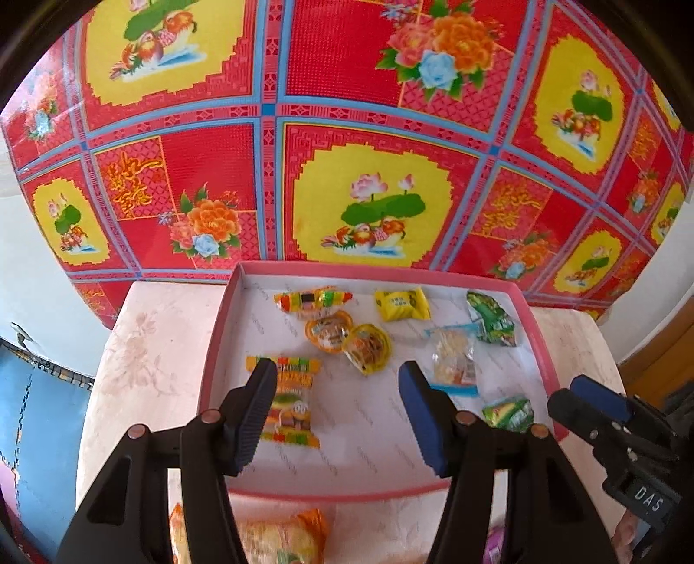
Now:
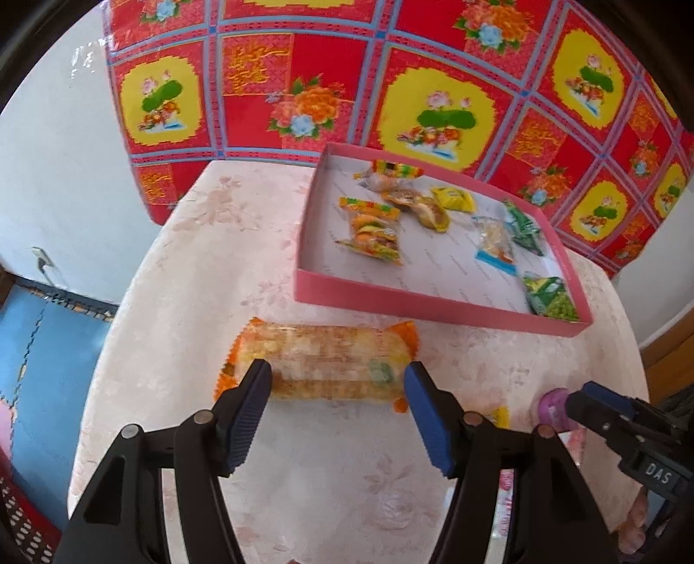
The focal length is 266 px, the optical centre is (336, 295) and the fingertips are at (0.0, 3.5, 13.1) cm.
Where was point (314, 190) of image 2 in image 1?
[219, 341]
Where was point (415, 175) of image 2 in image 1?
[343, 299]
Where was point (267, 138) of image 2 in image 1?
[177, 260]
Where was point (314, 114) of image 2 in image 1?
[214, 232]
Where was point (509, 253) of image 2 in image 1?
[468, 375]
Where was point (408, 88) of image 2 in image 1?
[322, 179]
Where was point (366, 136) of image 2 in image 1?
[281, 248]
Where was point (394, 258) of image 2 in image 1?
[307, 439]
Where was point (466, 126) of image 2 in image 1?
[412, 213]
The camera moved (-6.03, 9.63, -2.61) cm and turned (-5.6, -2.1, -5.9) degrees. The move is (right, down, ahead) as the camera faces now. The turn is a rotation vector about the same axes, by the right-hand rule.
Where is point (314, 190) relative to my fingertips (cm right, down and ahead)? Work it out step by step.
In image 1: (219, 341)
Lens distortion: too large to triangulate
Depth by eye ~ 20.1 cm
Right of the camera ~ -1.8 cm
Down from the camera ~ -8.4 cm
Offset = (right, down, depth) - fingertips = (-1.8, -8.4, 20.1) - (0.0, 3.5, 13.1) = (-1.8, -11.9, 7.0) cm
Between the fingers? no
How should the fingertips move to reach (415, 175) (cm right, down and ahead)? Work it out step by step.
In image 1: (343, 299)
Lens distortion: too large to triangulate
Depth by eye ~ 21.9 cm
Right of the camera ~ 7.3 cm
Down from the camera ~ -11.1 cm
Offset = (right, down, depth) - fingertips = (7.3, -11.1, 21.9) - (0.0, 3.5, 13.1) = (7.3, -14.6, 8.8) cm
Between the fingers? no
